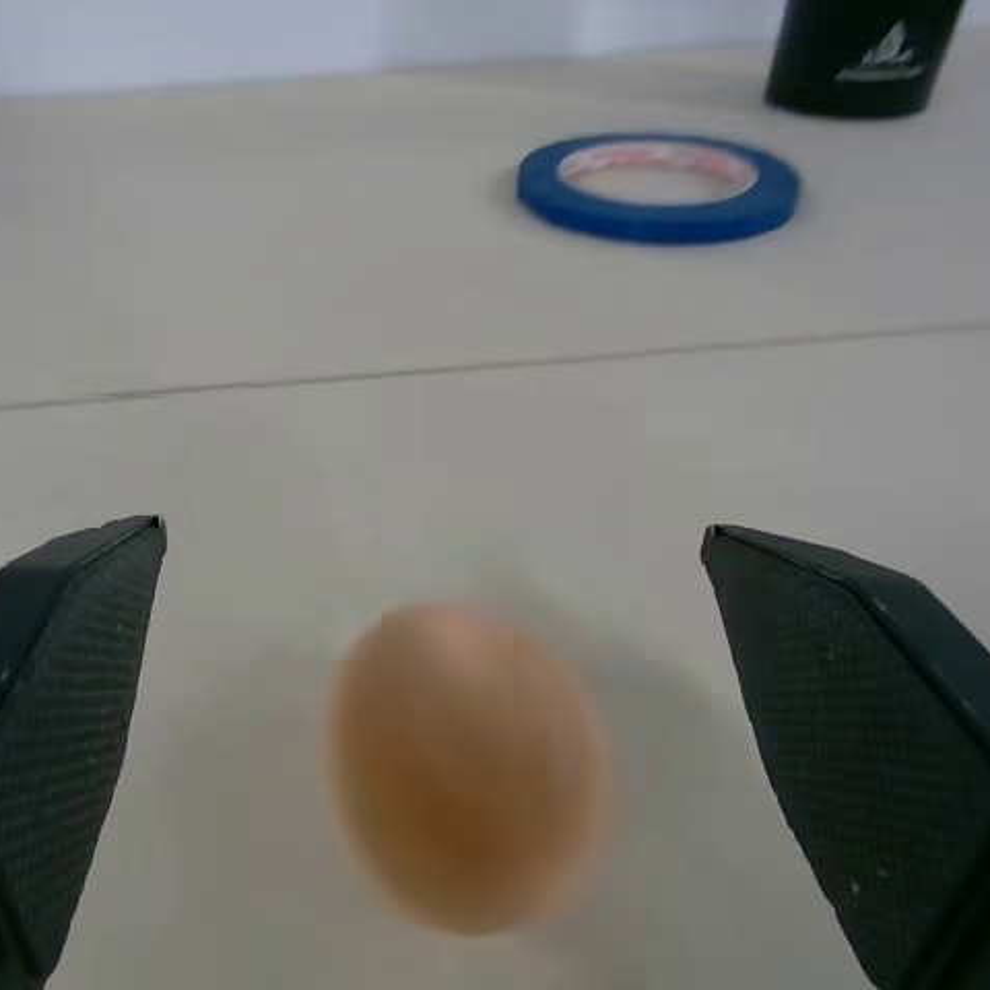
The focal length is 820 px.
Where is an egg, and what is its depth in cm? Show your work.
Location: (465, 764)
Endpoints: (328, 770), (611, 770)
Size in the image = 611 − 328 = 283 px
Actual size ≈ 4.5 cm
Depth = focal length × actual size ÷ size in the image = 820 × 4.5 ÷ 283 = 13.0 cm
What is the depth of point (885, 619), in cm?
7.0
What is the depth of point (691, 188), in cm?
34.8
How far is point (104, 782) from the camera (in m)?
0.080
